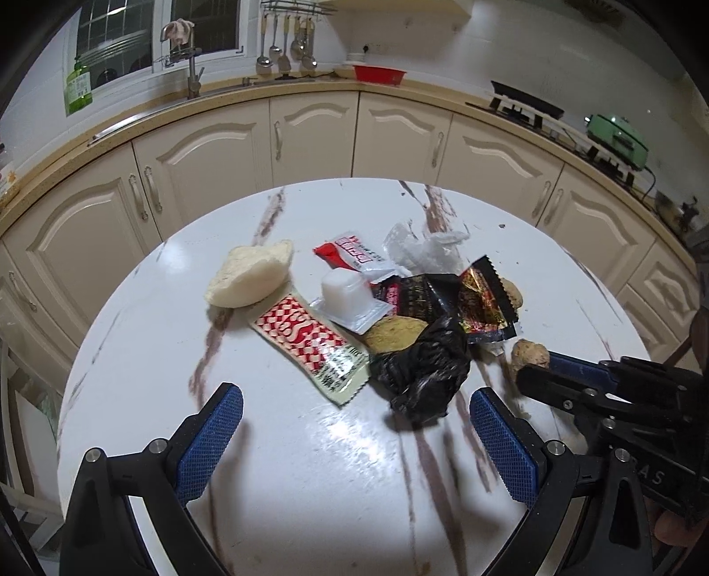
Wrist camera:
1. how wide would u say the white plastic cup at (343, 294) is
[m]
About 0.040 m.
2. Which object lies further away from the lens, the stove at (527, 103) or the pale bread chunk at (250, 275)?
The stove.
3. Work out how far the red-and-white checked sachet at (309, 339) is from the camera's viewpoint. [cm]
About 16.7 cm.
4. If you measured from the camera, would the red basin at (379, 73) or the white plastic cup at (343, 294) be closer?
The white plastic cup.
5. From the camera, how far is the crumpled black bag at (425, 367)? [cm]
About 13.4 cm.
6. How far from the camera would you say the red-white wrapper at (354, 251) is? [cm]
About 22.5 cm.
